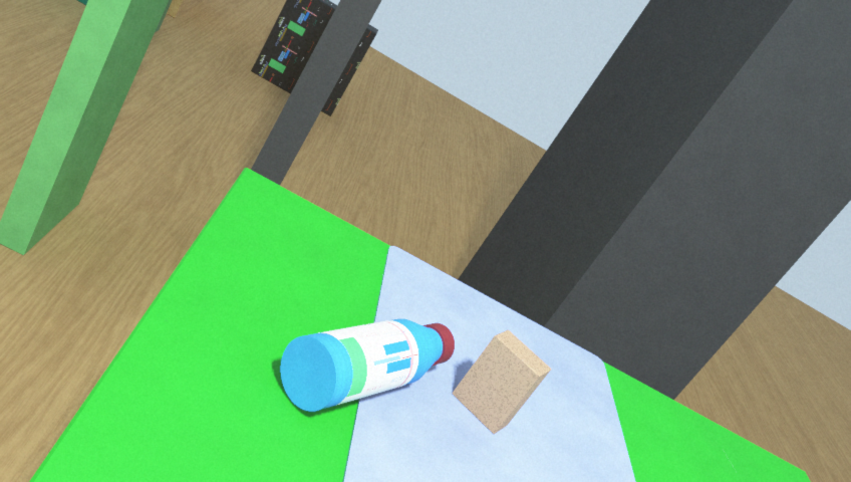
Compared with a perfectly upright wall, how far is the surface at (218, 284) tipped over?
approximately 90°
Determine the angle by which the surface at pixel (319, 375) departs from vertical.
approximately 0°
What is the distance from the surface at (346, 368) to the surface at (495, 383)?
approximately 14 centimeters
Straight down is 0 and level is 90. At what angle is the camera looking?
approximately 67°
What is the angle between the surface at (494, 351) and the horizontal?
approximately 90°
